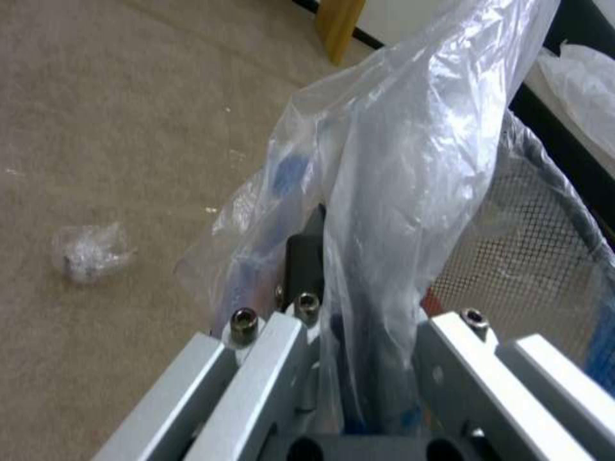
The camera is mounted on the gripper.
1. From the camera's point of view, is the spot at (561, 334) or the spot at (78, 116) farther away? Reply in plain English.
As for the spot at (78, 116) and the spot at (561, 334), the farther away is the spot at (78, 116).
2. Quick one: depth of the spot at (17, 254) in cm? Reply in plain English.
Relative to the camera, the spot at (17, 254) sits at a depth of 45.7 cm.
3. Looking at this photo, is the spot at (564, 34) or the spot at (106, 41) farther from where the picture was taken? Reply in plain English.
Depth comparison of the spot at (564, 34) and the spot at (106, 41): the farther is the spot at (564, 34).
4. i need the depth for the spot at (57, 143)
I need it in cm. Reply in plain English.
From the viewpoint of this photo, the spot at (57, 143) is 58.5 cm away.
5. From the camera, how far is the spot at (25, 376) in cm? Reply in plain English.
The spot at (25, 376) sits 39.2 cm from the camera.
